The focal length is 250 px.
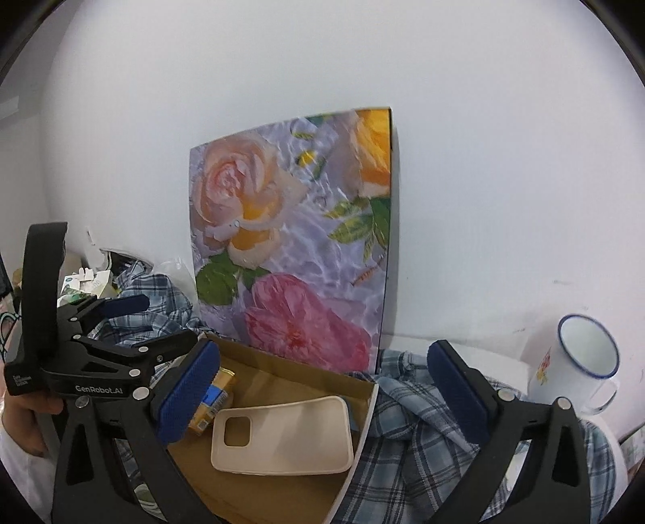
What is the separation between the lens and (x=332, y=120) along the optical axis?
0.718ft

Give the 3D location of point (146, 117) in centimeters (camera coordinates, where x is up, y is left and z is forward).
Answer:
(29.8, 34.5, 32.7)

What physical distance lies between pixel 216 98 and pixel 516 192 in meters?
0.41

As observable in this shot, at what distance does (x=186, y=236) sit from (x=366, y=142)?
1.206 ft

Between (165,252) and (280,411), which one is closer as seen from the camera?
(280,411)

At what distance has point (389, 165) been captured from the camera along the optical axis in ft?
0.69

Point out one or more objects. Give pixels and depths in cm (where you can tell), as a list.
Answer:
- flower-printed board [294, 242]: 27.0 cm
- blue plaid shirt [427, 435]: 16.9 cm
- cream phone case [282, 435]: 19.1 cm
- open cardboard box [298, 375]: 26.5 cm
- white enamel mug [581, 371]

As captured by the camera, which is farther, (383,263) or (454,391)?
(383,263)

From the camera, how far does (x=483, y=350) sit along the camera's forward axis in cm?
28.9

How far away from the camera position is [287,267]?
28.2 centimetres

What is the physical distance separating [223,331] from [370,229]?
28.0cm

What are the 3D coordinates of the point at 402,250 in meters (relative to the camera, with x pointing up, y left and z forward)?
(0.022, -0.098, 0.288)

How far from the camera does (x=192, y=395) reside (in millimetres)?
76

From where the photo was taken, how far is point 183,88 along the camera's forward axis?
277 mm

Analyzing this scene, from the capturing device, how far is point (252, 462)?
17.4 cm

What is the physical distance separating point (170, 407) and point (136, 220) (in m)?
0.59

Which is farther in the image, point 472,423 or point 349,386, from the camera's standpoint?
point 349,386

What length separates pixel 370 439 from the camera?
20.7 cm
